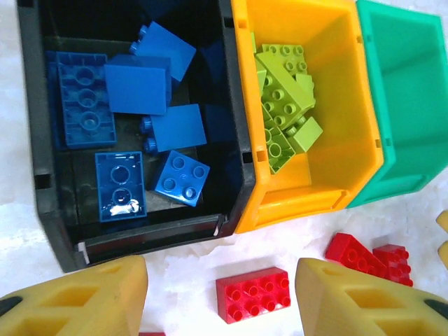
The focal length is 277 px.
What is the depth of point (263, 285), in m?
0.24
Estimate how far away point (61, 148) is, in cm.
16.1
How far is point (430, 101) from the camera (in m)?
0.29
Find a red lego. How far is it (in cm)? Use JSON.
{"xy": [253, 295], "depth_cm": 23.2}
